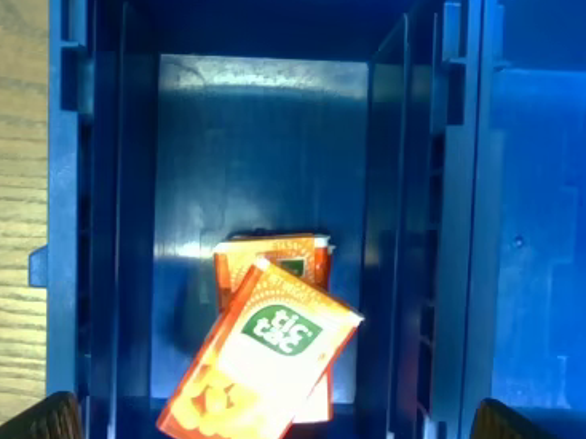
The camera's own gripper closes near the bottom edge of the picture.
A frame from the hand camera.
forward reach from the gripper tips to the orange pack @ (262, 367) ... 5 centimeters
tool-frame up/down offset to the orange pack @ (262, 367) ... down by 3 centimeters
